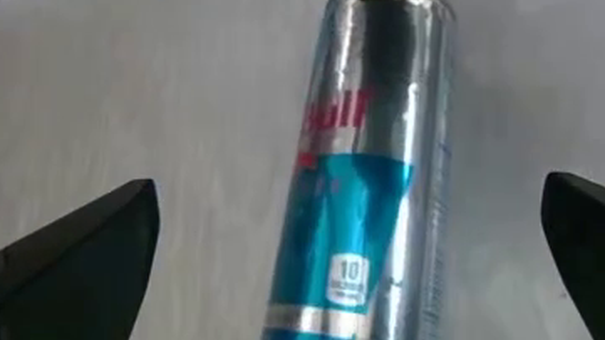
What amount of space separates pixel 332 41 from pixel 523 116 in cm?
8.4

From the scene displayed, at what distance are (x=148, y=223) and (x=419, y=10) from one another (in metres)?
0.121

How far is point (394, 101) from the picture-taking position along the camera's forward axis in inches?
6.59

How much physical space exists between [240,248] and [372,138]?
0.080 meters

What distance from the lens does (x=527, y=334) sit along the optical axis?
183mm

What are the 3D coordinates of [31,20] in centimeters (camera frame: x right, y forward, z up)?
(-15.2, 29.5, 8.3)

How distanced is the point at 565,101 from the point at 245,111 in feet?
0.432

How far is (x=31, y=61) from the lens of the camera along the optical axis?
11.11 inches

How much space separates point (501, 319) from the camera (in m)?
0.186

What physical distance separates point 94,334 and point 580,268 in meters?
0.081

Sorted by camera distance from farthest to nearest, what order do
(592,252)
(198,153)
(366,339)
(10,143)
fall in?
(10,143) > (198,153) > (366,339) > (592,252)

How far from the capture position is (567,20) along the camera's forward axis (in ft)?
0.727

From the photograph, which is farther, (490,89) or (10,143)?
(10,143)

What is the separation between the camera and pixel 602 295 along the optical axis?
92 millimetres

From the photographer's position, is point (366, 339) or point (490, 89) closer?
point (366, 339)

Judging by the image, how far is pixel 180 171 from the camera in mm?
236

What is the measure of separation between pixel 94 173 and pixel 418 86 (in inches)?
6.04

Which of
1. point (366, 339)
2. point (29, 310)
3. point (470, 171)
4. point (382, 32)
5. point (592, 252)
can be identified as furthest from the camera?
point (470, 171)

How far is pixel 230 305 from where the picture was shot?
20.9 cm

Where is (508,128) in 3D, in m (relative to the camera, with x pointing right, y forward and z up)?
(0.080, 0.210, 0.017)

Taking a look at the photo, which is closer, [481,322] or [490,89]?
[481,322]

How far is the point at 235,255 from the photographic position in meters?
0.216

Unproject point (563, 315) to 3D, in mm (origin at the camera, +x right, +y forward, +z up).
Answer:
(86, 182, -47)
